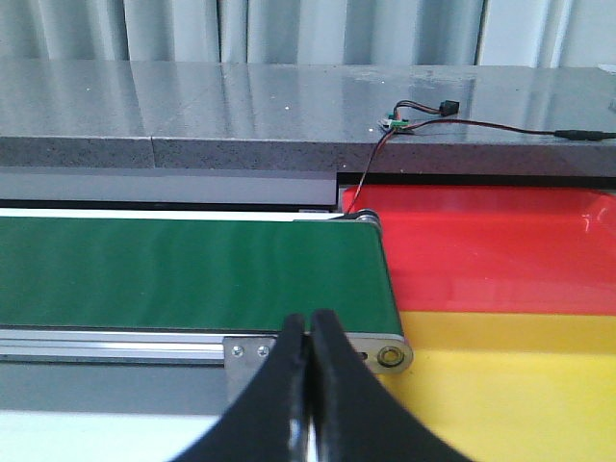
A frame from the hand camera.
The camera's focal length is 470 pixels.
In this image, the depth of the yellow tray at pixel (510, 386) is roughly 33.9 centimeters.
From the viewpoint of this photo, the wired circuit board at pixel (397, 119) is 59.3 centimeters away.
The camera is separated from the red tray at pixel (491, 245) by 52.5 centimeters.
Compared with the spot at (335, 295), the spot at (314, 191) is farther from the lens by 27.6 centimeters.
